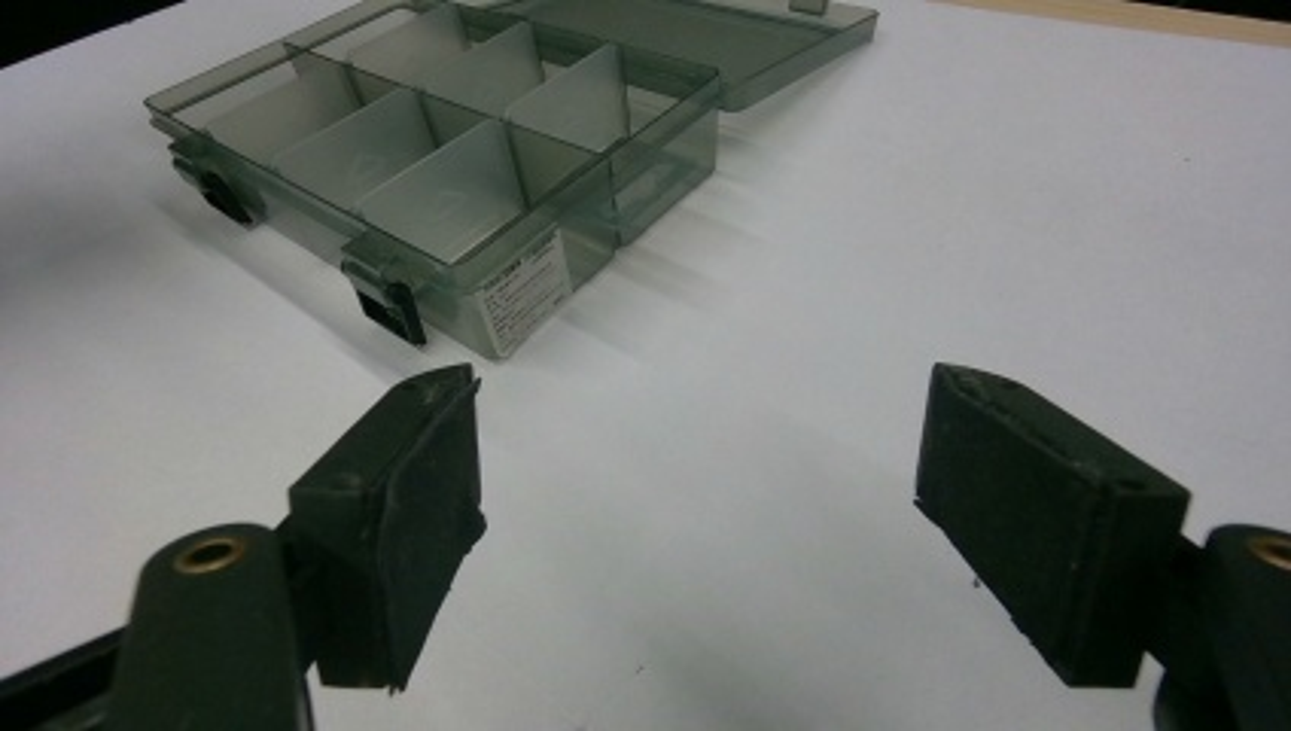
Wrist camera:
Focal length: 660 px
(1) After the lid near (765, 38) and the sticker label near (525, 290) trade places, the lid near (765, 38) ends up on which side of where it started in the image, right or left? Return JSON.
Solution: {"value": "left"}
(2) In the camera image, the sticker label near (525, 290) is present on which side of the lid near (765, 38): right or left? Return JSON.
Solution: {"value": "left"}
